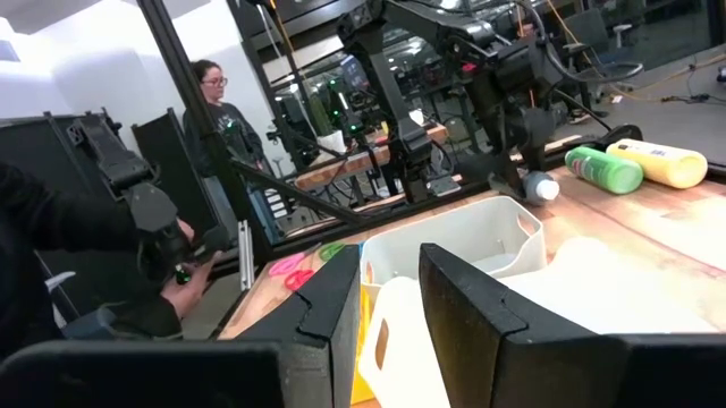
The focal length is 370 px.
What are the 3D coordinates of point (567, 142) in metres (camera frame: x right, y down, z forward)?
(0.424, -0.128, 0.754)

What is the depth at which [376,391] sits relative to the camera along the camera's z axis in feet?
0.822

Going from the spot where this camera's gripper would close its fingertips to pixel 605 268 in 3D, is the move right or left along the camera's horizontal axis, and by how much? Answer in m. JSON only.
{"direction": "right", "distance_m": 0.184}

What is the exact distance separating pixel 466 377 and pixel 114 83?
3.294 metres

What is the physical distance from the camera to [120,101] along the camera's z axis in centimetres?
268.2

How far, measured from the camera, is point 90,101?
265.8cm

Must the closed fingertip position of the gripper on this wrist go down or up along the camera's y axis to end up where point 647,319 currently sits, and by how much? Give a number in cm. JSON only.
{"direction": "down", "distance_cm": 7.8}

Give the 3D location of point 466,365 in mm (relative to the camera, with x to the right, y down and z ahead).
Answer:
(22, 34, 77)

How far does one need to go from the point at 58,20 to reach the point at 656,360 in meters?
3.559

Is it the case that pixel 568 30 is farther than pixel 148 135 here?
Yes

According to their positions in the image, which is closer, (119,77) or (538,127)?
(538,127)

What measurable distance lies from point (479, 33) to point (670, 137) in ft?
9.150

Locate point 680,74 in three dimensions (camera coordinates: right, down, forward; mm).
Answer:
(3160, -1293, 3623)

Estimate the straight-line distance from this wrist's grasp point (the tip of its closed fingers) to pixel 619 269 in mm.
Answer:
376

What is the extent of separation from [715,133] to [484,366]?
3.200m

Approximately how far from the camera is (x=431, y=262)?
0.096 meters

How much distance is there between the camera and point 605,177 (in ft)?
1.754

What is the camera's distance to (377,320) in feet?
1.075

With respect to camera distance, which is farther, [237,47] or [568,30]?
[568,30]

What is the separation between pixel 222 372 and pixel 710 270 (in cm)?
45.2

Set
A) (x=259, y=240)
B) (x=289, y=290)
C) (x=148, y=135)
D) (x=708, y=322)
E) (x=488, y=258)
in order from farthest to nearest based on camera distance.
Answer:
1. (x=148, y=135)
2. (x=259, y=240)
3. (x=289, y=290)
4. (x=488, y=258)
5. (x=708, y=322)

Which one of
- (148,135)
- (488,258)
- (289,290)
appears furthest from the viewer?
(148,135)

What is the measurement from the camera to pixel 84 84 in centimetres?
264.2

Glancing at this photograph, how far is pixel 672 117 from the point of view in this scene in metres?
2.866

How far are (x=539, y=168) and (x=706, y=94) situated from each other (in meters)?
3.539

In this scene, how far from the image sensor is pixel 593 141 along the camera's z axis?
72.1 centimetres

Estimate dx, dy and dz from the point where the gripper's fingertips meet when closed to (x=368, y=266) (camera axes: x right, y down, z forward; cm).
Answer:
(-0.2, 5.7, 34.3)
